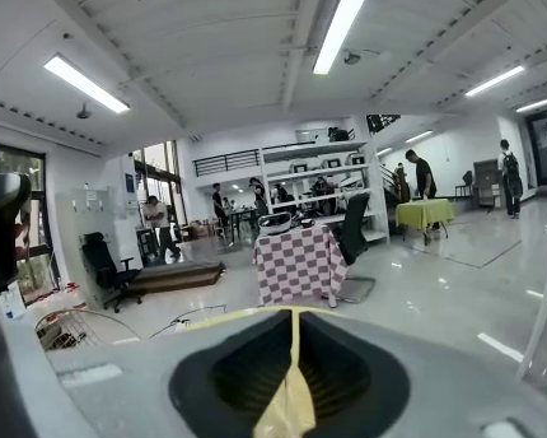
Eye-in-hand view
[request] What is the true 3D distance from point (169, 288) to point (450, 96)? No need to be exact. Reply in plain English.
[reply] roughly 7.1 m
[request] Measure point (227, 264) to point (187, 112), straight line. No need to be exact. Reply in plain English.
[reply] Somewhere around 3.0 m.
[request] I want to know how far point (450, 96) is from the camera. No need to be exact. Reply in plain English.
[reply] I'd say 2.9 m.
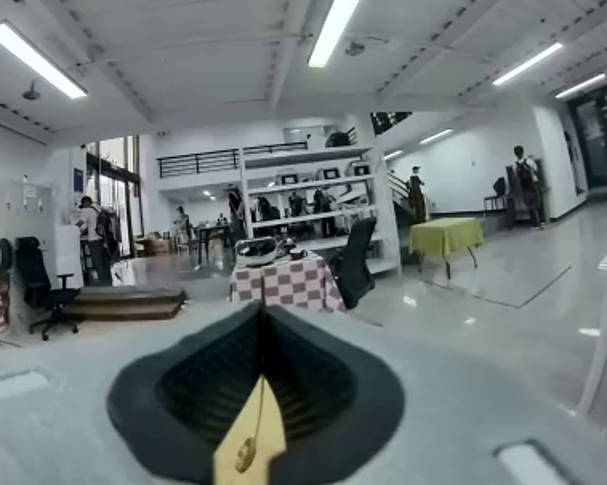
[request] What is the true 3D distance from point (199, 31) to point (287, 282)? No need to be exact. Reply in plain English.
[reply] roughly 2.4 m
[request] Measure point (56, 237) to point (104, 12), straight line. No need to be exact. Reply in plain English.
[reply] Somewhere around 3.3 m.
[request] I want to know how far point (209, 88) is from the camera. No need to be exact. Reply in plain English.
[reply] I'd say 2.7 m.
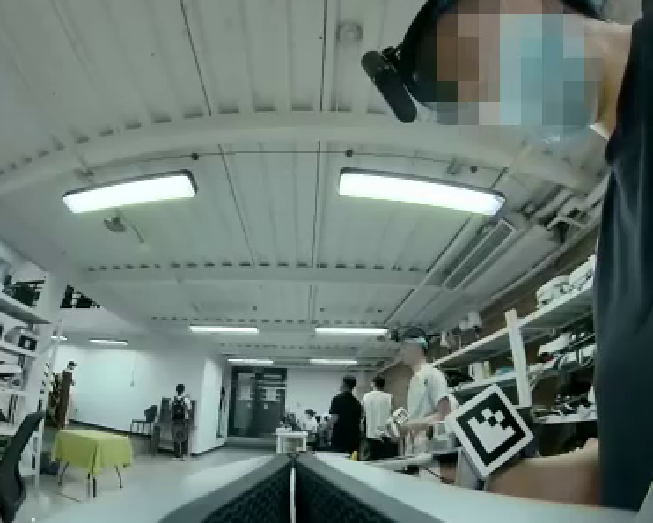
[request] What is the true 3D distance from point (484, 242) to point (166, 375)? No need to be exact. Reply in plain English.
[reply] roughly 5.5 m
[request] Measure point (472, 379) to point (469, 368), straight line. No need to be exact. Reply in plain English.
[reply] Somewhere around 0.2 m.
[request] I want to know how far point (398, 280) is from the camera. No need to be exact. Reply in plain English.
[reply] I'd say 3.6 m.
